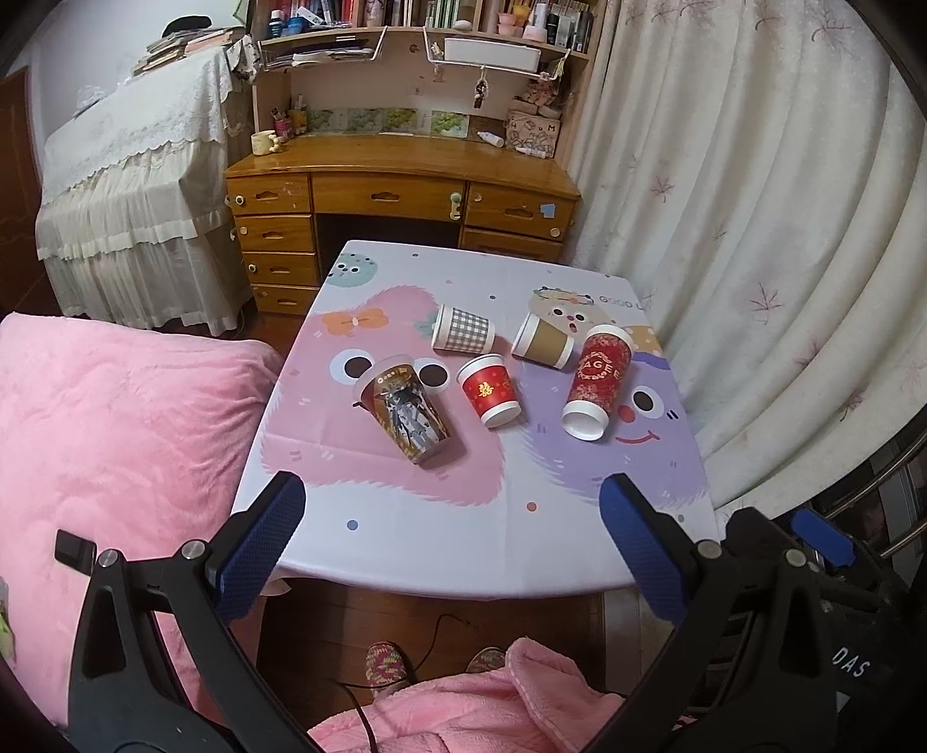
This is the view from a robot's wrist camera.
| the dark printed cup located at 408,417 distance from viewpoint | 453 mm. |
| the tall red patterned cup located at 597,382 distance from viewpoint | 528 mm. |
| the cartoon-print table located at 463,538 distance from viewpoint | 429 mm. |
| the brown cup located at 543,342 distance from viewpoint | 608 mm. |
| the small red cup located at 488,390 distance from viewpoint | 513 mm. |
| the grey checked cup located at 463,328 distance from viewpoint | 598 mm. |
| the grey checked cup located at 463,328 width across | 75 mm. |
